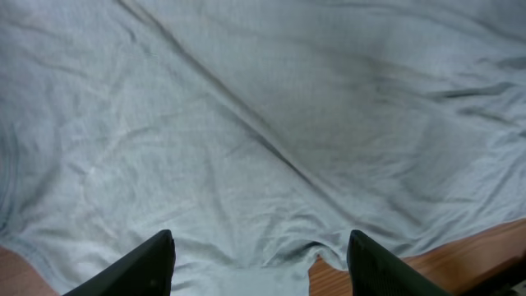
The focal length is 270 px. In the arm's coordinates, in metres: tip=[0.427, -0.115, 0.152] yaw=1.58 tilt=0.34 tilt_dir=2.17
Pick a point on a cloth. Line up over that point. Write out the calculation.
Cloth: pixel (260, 126)
Where the gripper would land: (212, 139)
Error right in the picture: about 0.046 m
Error up in the picture: about 0.011 m
Picture right, in the arm's axes = (cos(yaw), sin(yaw)) = (cos(1.58), sin(1.58)) = (-0.009, 1.000)
Picture up, in the arm's axes = (-sin(yaw), cos(yaw)) = (-1.000, -0.009)
Move = error right * picture right + error up * picture up = 0.046 * (-0.009, 1.000) + 0.011 * (-1.000, -0.009) = (-0.011, 0.046) m
New position = tip + move = (0.427, -0.115) + (-0.011, 0.046) = (0.416, -0.069) m
Distance to move = sqrt((-0.011)^2 + 0.046^2) = 0.047 m
Lined up before the move (within 0.02 m)? 0.047 >= 0.02, so no
